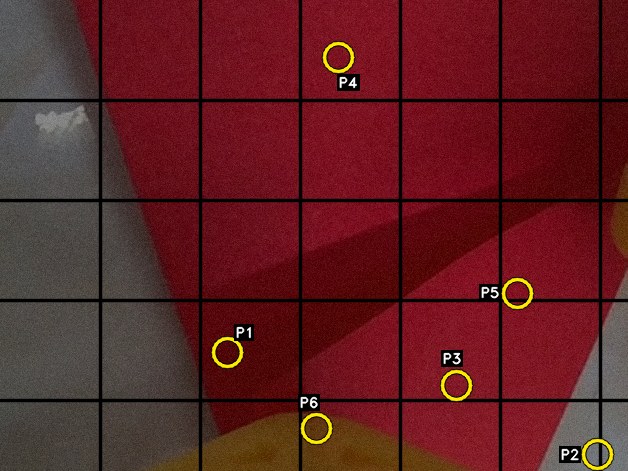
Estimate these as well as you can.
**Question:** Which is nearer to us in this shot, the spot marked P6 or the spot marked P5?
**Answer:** The spot marked P6.

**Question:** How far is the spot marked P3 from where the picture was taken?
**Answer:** 12.7 cm, roughly.

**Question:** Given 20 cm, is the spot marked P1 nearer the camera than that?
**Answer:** Yes

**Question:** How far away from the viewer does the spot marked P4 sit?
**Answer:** I'd say 10.9 cm.

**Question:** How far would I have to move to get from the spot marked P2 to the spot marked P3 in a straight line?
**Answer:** About 4.2 cm, straight-line.

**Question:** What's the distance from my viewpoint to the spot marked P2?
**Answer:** Maybe 14.9 cm.

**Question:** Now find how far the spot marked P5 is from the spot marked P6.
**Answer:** Looks like 5.8 cm.

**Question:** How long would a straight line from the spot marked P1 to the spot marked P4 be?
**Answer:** It's about 4.6 cm.

